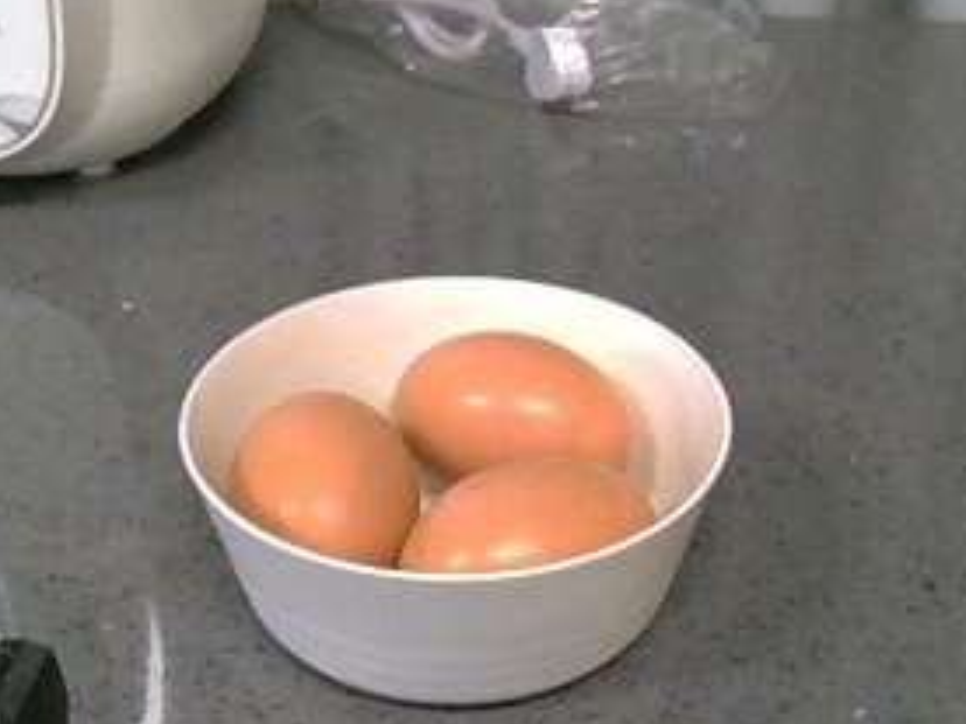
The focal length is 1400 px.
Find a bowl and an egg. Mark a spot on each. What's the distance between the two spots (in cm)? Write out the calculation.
Bowl: at (481, 638), depth ≈ 27.0 cm
Egg: at (320, 470), depth ≈ 29.2 cm
Offset in the image plane ≈ 4.6 cm
Depth offset = 29.2 − 27.0 = 2.2 cm
Straight-line distance = √(offset in the image plane² + depth offset²) = √(4.6² + 2.2²) = 5.1 cm
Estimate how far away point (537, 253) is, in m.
0.478
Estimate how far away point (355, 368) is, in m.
0.344
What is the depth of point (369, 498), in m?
0.291
